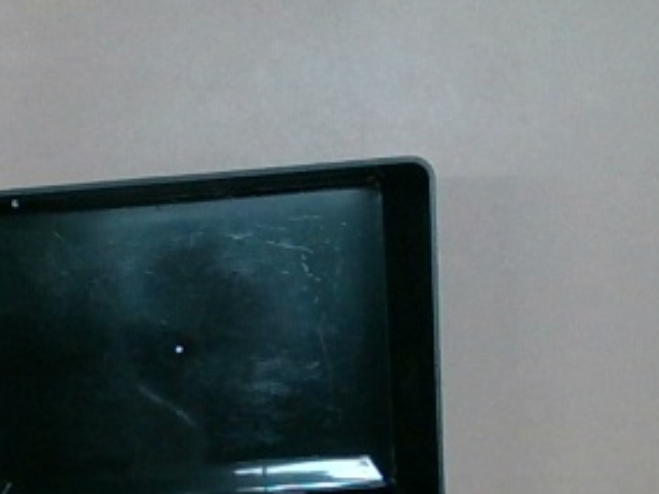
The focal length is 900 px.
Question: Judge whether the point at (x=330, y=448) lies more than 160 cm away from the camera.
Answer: Nope

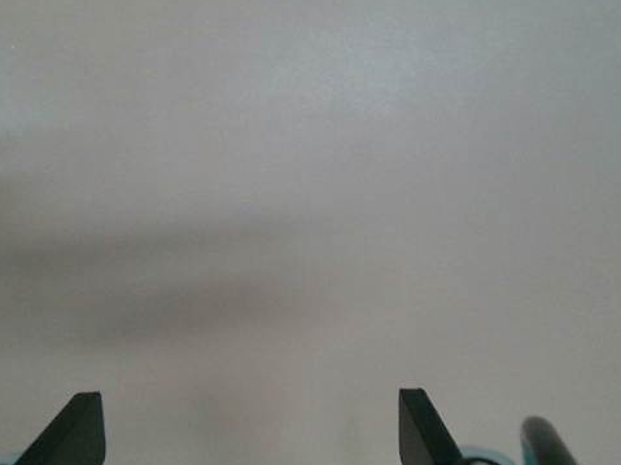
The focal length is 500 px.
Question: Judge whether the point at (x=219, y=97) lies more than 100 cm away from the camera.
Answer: Nope

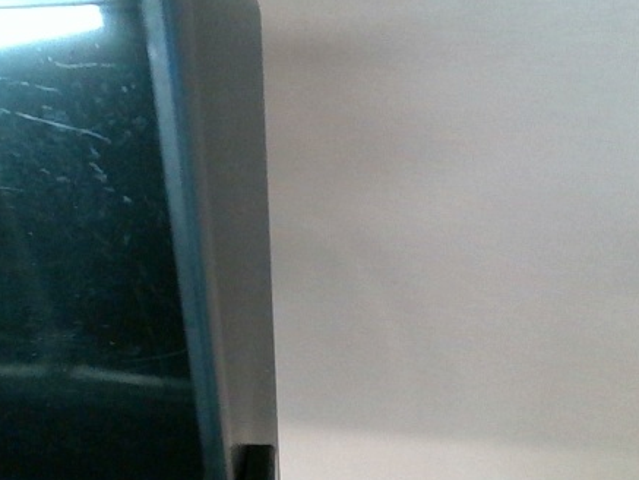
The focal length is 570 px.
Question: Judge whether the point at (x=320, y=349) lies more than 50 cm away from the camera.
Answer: Nope

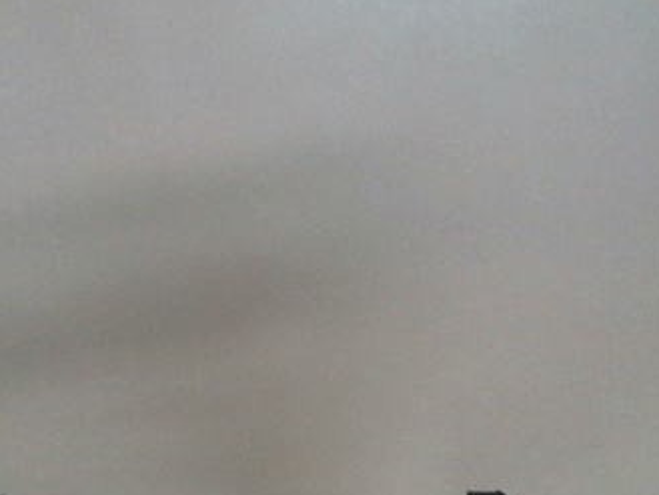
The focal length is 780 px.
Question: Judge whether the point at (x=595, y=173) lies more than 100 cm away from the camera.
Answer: Nope

